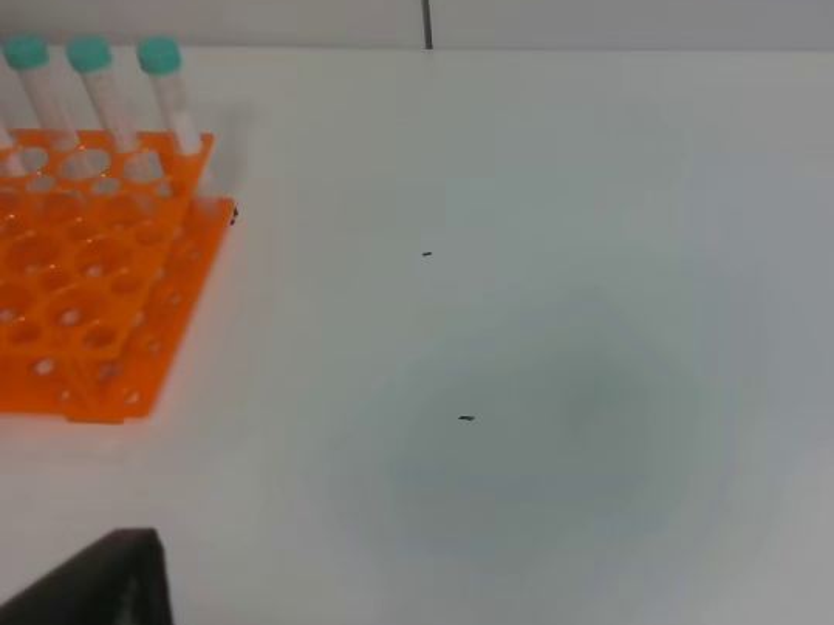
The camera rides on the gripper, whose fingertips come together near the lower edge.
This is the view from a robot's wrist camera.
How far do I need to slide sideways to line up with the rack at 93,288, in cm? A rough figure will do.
Around 20 cm to the left.
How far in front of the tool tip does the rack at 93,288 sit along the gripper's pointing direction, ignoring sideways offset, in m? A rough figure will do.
Close to 0.34 m.
